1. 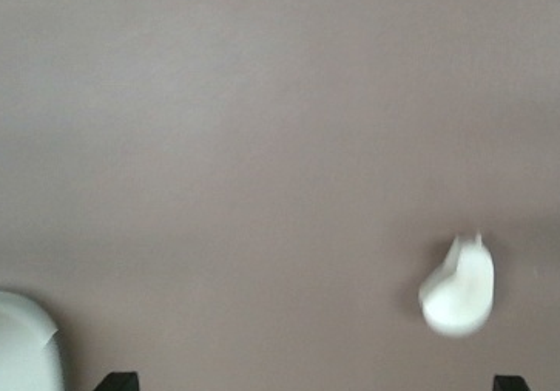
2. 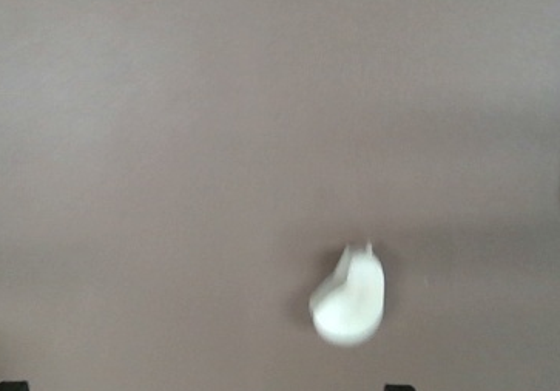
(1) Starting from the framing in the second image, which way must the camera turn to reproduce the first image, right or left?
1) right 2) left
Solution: 2
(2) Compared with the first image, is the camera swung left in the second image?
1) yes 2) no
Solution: 2
